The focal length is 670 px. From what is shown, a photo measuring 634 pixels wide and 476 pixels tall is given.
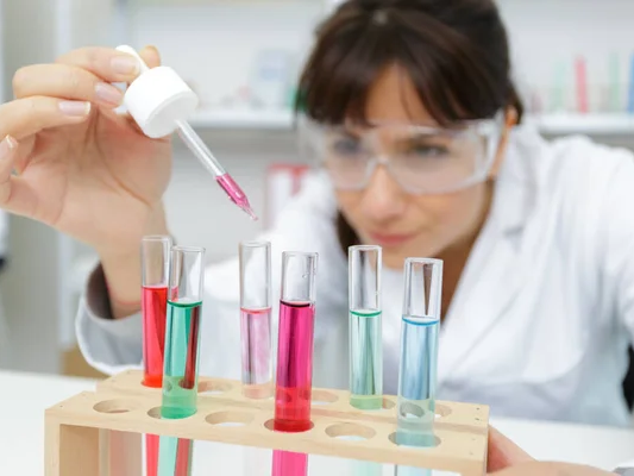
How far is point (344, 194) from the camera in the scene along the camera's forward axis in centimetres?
88

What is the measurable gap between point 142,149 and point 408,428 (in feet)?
1.07

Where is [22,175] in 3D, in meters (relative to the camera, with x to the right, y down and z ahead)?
(-0.24, -0.05, 0.54)

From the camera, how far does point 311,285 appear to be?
0.38 metres

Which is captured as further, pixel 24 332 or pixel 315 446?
pixel 24 332

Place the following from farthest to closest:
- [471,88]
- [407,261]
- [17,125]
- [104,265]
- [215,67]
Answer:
[215,67] > [471,88] > [104,265] > [17,125] > [407,261]

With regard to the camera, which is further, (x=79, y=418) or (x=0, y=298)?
(x=0, y=298)

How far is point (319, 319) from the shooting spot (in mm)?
991

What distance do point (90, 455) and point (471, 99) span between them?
60 centimetres

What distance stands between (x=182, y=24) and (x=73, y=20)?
30 cm

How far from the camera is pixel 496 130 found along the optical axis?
0.86 m

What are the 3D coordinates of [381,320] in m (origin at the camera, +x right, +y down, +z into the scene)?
(0.04, 0.05, 0.40)

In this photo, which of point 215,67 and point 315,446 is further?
point 215,67

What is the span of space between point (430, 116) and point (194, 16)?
48.8 inches

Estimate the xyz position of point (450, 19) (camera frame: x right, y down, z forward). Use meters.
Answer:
(0.17, -0.27, 0.84)

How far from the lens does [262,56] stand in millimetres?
1772

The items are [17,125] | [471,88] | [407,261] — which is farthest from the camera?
[471,88]

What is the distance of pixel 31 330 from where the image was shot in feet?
6.45

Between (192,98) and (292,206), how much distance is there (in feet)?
2.15

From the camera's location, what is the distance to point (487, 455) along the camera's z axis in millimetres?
413

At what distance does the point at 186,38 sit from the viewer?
6.09 ft

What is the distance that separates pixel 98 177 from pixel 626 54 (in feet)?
4.84

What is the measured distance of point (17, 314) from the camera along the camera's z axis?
197cm
